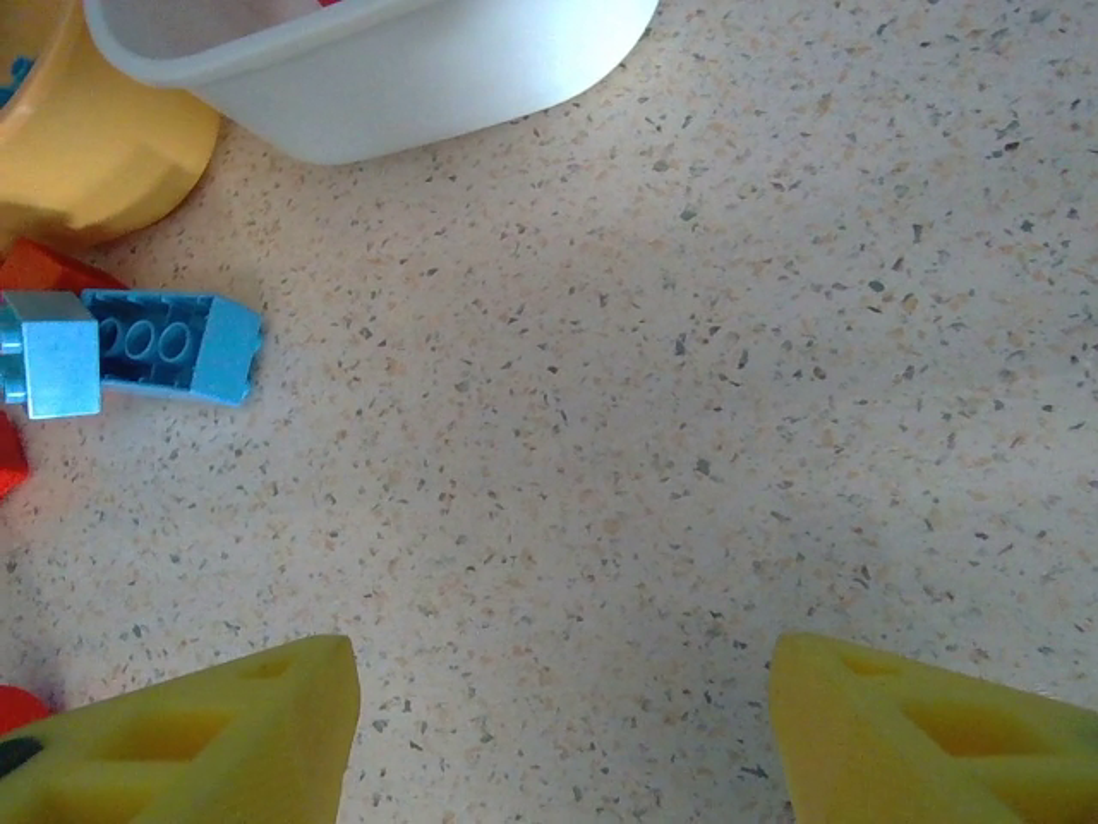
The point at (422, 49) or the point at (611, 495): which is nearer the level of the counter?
the point at (611, 495)
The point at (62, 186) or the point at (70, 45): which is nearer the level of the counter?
the point at (62, 186)
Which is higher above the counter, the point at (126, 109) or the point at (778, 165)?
the point at (126, 109)
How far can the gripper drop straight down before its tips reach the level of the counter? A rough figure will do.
73 millimeters
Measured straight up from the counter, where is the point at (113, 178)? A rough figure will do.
31 millimeters
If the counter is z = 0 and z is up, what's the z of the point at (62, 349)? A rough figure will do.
38 millimeters
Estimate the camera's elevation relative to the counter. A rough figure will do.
165 millimeters
